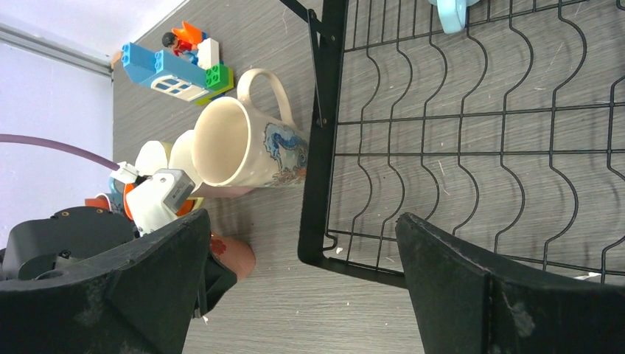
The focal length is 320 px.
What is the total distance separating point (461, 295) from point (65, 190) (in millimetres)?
883

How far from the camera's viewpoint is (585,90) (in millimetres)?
270

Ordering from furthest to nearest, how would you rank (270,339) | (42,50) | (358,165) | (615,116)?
(42,50), (270,339), (358,165), (615,116)

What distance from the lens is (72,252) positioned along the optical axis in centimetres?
21.7

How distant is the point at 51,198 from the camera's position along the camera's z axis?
705mm

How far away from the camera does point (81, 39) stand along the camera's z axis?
0.750m

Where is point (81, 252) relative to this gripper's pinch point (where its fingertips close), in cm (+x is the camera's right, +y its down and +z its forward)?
(-15.6, 3.2, 7.1)

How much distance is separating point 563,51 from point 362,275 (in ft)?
0.894

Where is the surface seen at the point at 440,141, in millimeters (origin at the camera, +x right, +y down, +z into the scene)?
(138, -41, 333)

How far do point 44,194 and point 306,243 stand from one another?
681 mm

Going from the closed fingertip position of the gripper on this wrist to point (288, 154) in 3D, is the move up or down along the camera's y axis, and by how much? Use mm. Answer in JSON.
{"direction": "up", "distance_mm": 47}

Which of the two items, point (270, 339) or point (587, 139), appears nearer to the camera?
point (587, 139)

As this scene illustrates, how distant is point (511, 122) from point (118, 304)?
13.21 inches

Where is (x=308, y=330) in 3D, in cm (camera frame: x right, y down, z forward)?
(0.0, 19.1, 40.5)

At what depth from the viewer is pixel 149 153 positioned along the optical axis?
449 mm

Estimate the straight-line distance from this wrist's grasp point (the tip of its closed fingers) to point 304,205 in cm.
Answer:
18.9

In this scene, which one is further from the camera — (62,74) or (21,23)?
(62,74)

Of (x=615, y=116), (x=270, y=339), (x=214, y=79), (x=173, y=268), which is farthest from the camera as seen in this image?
(x=214, y=79)

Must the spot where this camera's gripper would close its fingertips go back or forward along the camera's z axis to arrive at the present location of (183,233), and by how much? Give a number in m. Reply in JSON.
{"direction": "back", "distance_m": 0.033}

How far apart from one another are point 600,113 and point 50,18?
0.948 metres

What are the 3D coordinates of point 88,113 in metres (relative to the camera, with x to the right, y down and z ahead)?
(-0.561, -0.170, 0.803)

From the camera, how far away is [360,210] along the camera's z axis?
379 millimetres

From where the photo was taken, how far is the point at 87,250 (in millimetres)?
224

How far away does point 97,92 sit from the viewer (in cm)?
83.1

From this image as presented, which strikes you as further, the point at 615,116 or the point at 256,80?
the point at 256,80

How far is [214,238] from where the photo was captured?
424 millimetres

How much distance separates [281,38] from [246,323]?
1.398 feet
